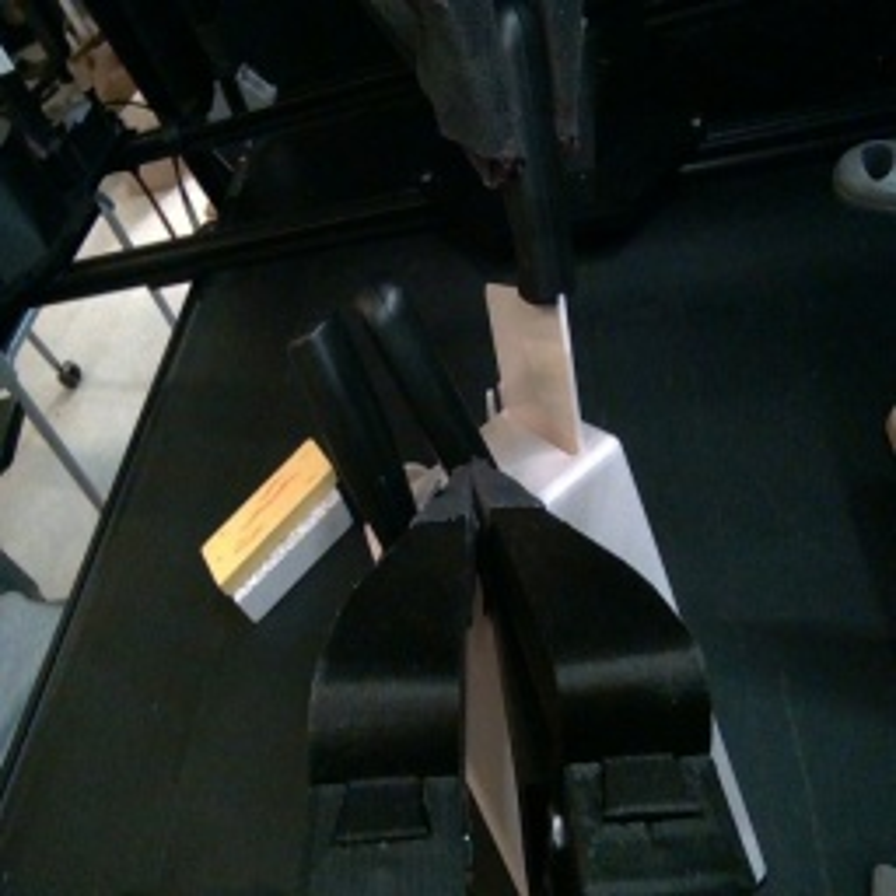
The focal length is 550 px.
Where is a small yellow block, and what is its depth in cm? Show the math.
Location: (239, 547)
Endpoints: (250, 498), (284, 533)
Span in pixels = √((284 - 250)² + (533 - 498)²) = 49 px
True span ≈ 2.3 cm
Depth = focal length · true span / span in pixels = 550 · 2.3 / 49 = 25.8 cm
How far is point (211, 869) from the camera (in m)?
0.24
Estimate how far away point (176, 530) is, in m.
0.34
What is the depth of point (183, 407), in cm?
38.8
